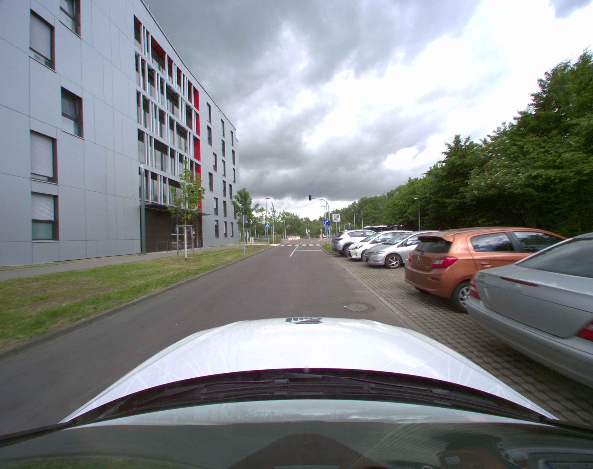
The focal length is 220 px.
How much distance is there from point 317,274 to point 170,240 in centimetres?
1650

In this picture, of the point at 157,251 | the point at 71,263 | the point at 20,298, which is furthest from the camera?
the point at 157,251

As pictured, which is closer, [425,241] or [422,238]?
[425,241]

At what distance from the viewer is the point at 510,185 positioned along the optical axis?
33.0ft

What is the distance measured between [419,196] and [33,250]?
870 inches

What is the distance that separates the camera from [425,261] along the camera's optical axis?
4412 millimetres

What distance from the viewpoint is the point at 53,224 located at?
11.1 metres

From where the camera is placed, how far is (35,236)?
10423 mm

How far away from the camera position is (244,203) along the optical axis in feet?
77.7

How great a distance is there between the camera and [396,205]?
25474mm

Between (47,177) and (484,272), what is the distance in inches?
670

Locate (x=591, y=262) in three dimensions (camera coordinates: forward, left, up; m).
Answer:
(2.14, -2.80, -0.28)

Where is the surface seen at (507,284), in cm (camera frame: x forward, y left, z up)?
(227, -212, -52)

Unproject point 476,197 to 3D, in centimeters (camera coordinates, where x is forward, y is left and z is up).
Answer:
(1261, -998, 202)

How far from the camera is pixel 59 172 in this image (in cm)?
1123

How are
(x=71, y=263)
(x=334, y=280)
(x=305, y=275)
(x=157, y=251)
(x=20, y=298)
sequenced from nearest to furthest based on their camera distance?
(x=20, y=298), (x=334, y=280), (x=305, y=275), (x=71, y=263), (x=157, y=251)

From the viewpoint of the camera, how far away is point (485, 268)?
265cm

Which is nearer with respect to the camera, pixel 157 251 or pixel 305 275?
pixel 305 275

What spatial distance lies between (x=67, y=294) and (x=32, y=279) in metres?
1.87

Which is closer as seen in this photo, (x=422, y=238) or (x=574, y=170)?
(x=422, y=238)

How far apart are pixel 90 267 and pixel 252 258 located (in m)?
8.01

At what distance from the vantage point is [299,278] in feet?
24.8

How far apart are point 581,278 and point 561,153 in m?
10.0
